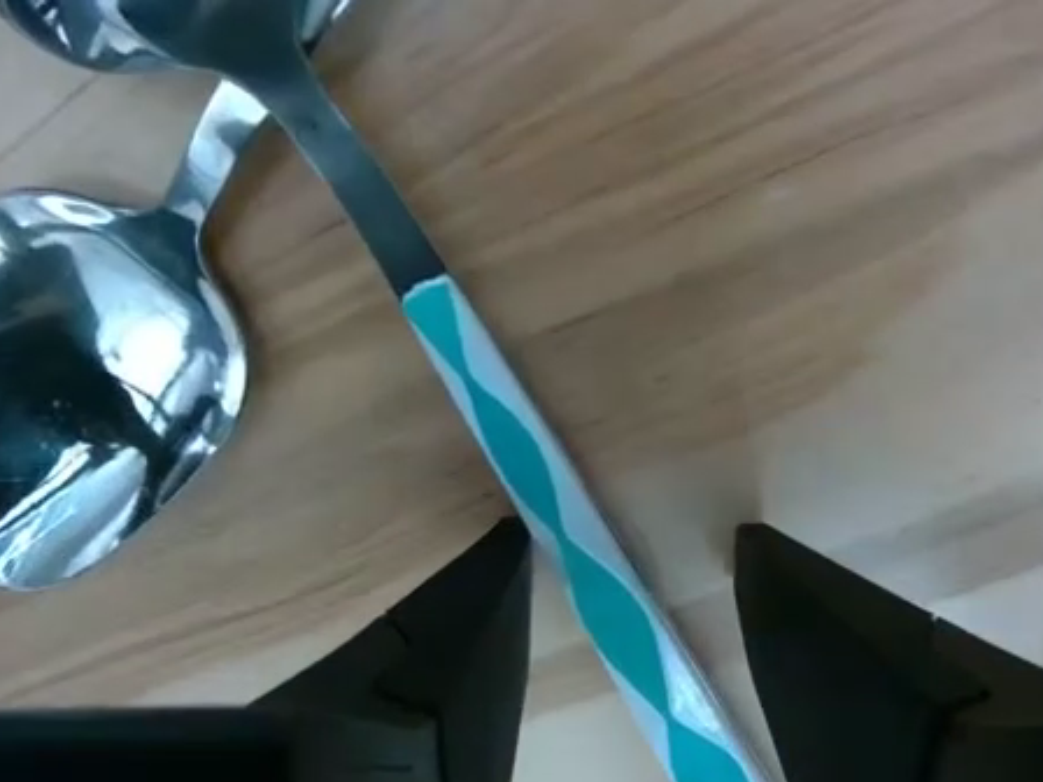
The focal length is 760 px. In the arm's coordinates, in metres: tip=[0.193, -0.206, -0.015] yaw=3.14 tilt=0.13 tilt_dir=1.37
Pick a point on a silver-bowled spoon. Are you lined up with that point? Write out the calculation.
Silver-bowled spoon: pixel (557, 501)
Going straight down, the gripper lands at: (633, 557)
Gap right in the image ≈ -0.010 m
Gap up in the image ≈ 0.016 m
Image right, in the arm's axes = (cos(yaw), sin(yaw)) = (cos(3.14), sin(3.14)) = (-1.000, 0.002)
Image up, in the arm's axes = (-sin(yaw), cos(yaw)) = (-0.002, -1.000)
Move = gap right * image right + gap up * image up = -0.010 * (-1.000, 0.002) + 0.016 * (-0.002, -1.000) = (0.010, -0.016) m
New position = tip + move = (0.193, -0.206) + (0.010, -0.016) = (0.203, -0.222) m
Distance to move = sqrt(0.010^2 + (-0.016)^2) = 0.019 m
Lined up (within 0.02 m)? 0.019 < 0.02, so yes
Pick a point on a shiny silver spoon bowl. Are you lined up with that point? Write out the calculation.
Shiny silver spoon bowl: pixel (45, 420)
Going straight down, the gripper lands at: (633, 557)
Gap right in the image ≈ -0.072 m
Gap up in the image ≈ 0.027 m
Image right, in the arm's axes = (cos(yaw), sin(yaw)) = (cos(3.14), sin(3.14)) = (-1.000, 0.002)
Image up, in the arm's axes = (-sin(yaw), cos(yaw)) = (-0.002, -1.000)
Move = gap right * image right + gap up * image up = -0.072 * (-1.000, 0.002) + 0.027 * (-0.002, -1.000) = (0.072, -0.027) m
New position = tip + move = (0.193, -0.206) + (0.072, -0.027) = (0.265, -0.233) m
Distance to move = sqrt(0.072^2 + (-0.027)^2) = 0.077 m
Lined up (within 0.02 m)? 0.077 >= 0.02, so no
